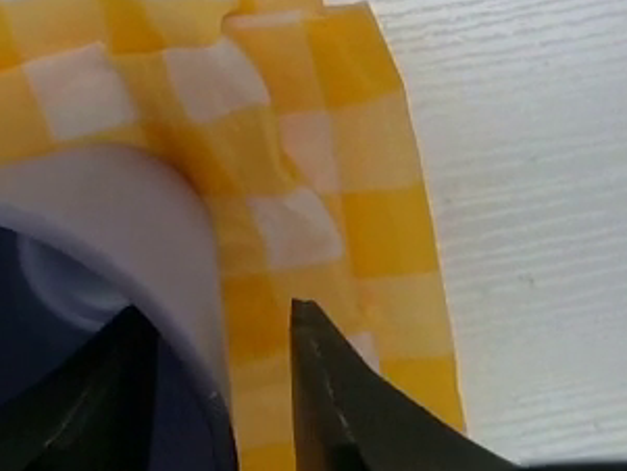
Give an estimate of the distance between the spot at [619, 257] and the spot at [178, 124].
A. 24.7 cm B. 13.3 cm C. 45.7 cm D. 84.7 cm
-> B. 13.3 cm
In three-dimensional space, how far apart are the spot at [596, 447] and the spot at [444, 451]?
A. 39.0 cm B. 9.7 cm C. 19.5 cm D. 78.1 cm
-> C. 19.5 cm
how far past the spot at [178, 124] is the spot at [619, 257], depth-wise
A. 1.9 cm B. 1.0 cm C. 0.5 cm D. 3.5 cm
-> D. 3.5 cm
